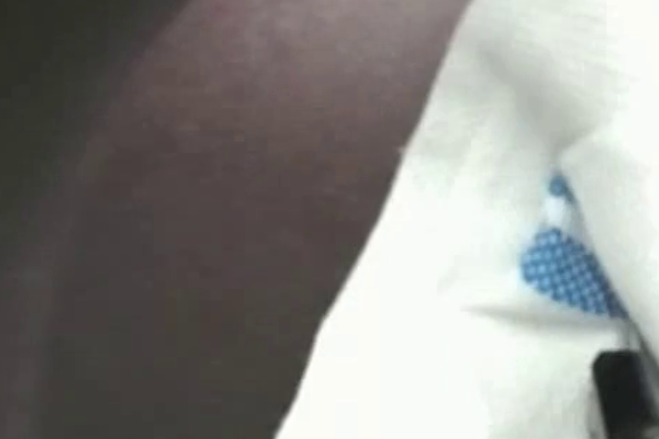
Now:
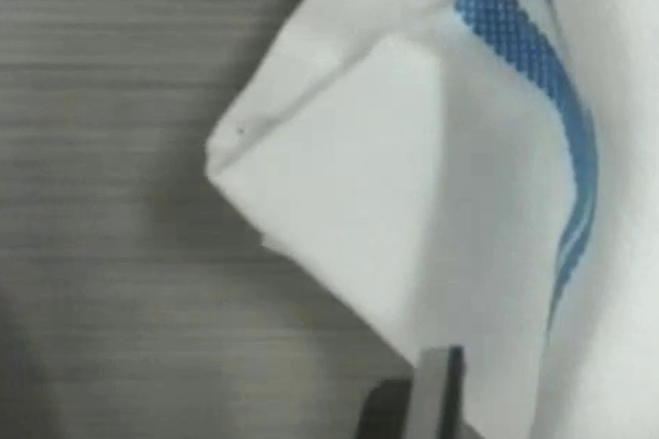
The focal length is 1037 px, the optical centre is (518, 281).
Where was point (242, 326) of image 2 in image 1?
out of view
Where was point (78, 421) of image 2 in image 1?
out of view
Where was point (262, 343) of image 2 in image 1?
out of view
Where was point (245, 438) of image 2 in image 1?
out of view
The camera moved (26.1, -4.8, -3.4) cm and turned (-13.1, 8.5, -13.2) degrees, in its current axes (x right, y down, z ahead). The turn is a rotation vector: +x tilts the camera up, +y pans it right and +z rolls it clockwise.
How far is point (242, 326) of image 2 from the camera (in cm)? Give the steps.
In image 1: out of view, so can't triangulate
Depth by eye ≈ 23.9 cm
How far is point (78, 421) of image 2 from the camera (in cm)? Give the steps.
In image 1: out of view, so can't triangulate
Depth by eye ≈ 24.6 cm
